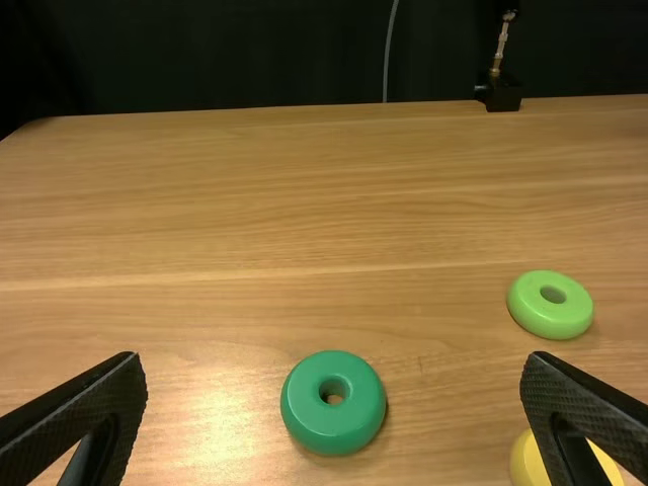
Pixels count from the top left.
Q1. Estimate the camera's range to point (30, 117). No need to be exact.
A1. roughly 0.57 meters

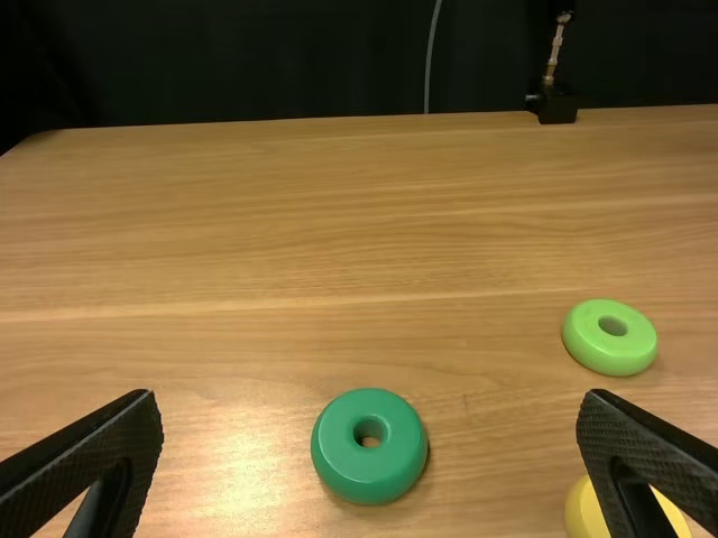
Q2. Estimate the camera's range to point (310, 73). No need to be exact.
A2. roughly 0.59 meters

